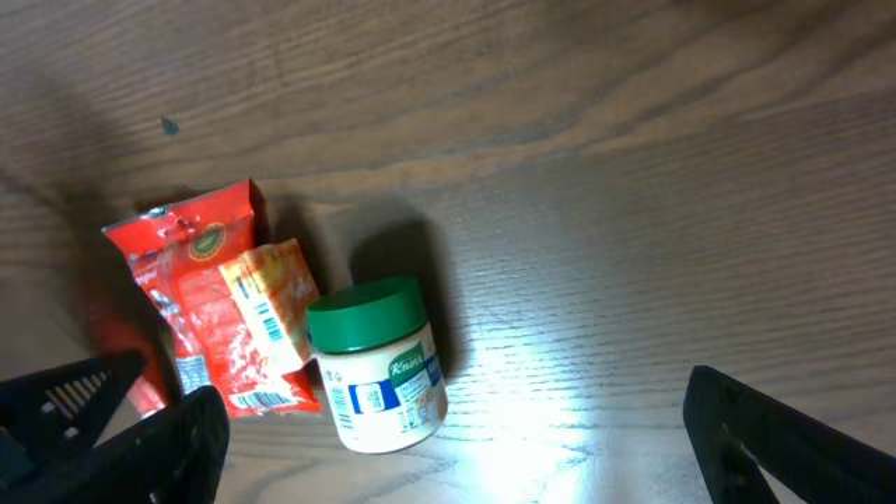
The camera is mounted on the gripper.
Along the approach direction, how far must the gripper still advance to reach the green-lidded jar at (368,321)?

12 cm

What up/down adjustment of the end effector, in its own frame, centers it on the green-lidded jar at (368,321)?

down: 6 cm

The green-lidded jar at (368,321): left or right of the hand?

left

